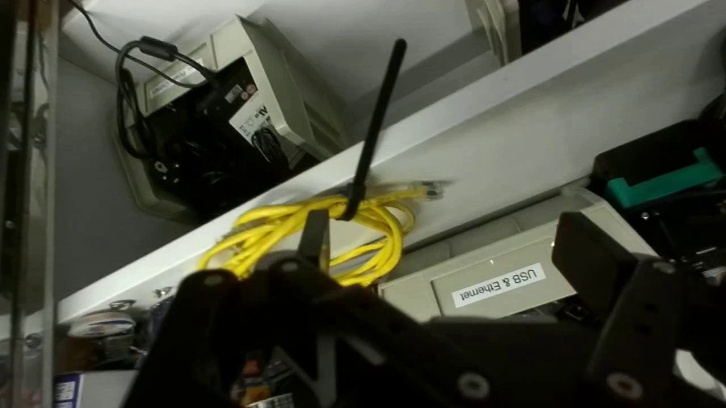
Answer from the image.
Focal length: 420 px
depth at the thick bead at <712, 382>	Not found.
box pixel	<482, 266>
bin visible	Yes.
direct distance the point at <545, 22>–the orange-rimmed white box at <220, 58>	Not found.
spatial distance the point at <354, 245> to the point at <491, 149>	143 mm.
